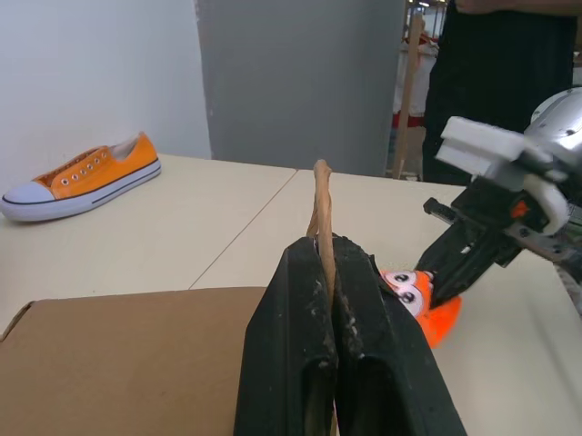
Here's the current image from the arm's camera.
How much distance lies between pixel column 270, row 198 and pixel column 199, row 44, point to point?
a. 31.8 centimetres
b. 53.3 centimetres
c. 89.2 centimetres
b.
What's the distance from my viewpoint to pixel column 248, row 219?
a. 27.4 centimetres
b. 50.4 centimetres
b.
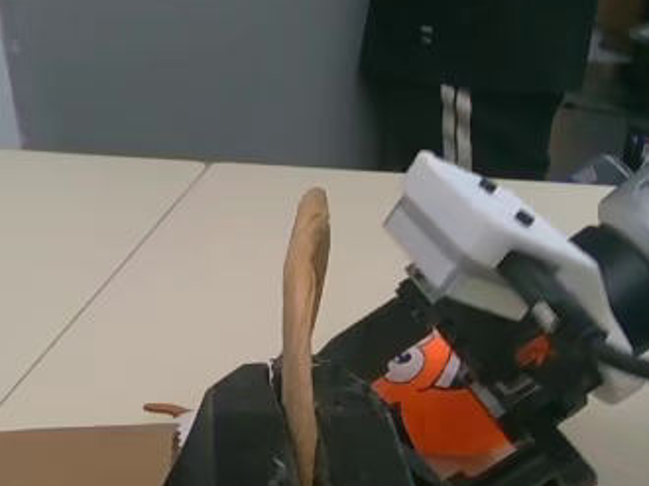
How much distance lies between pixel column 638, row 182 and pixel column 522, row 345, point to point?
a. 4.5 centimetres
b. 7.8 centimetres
b.
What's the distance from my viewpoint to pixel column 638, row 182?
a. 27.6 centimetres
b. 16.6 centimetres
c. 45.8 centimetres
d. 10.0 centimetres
a.
